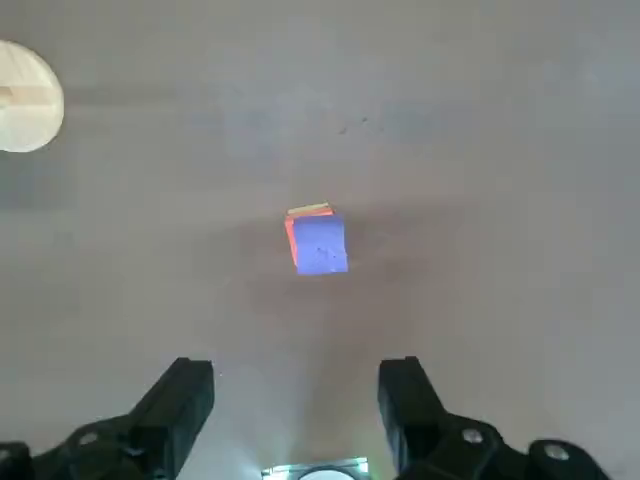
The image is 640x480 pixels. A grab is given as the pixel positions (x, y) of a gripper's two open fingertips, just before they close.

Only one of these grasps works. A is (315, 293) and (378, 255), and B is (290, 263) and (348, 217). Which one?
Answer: B

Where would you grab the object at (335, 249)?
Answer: [[286, 241], [352, 238]]

